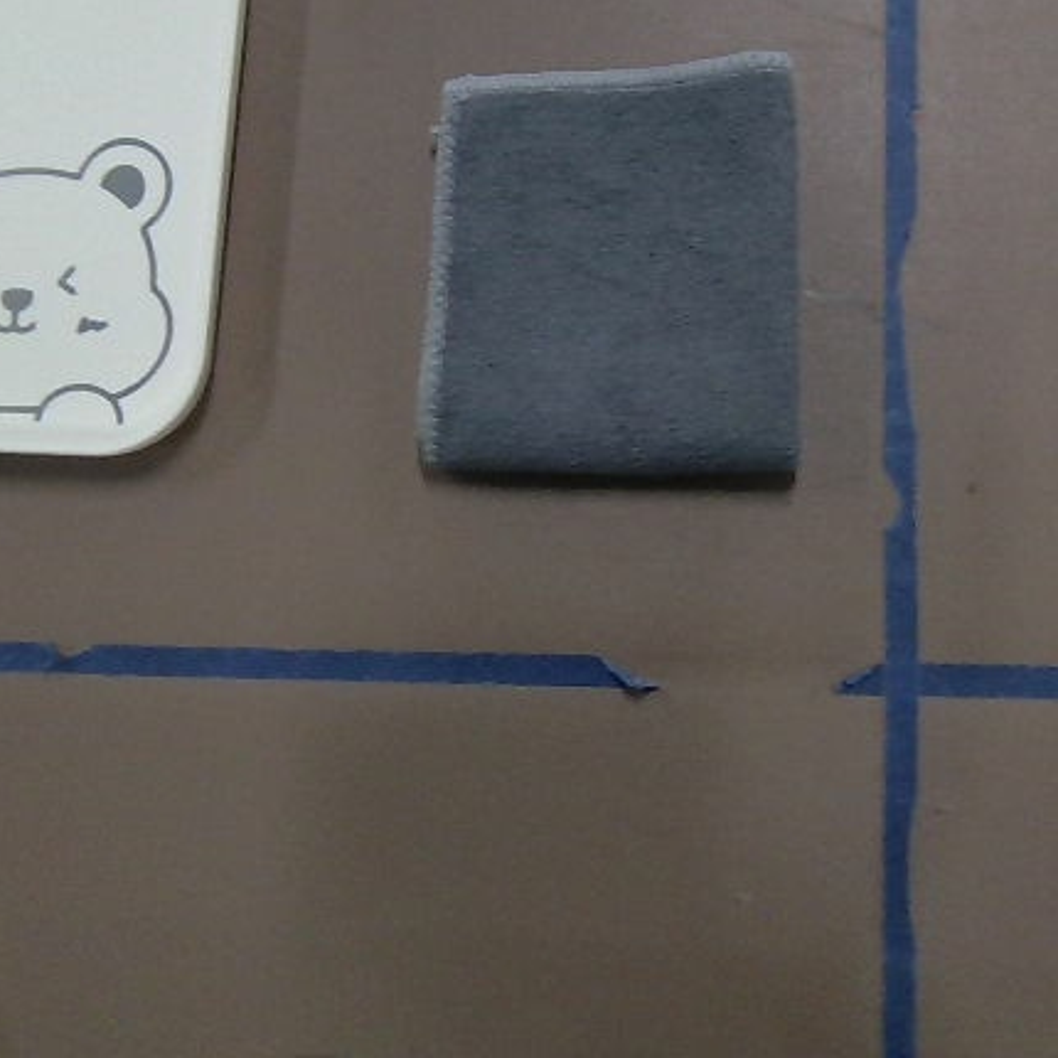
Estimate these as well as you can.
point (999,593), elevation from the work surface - 0.0 cm.
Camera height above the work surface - 35.5 cm.
